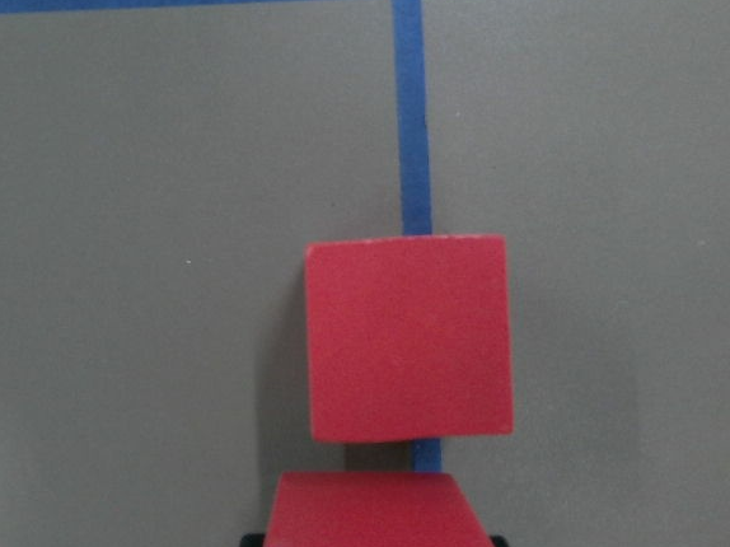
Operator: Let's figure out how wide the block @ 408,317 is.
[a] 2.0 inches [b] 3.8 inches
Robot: a
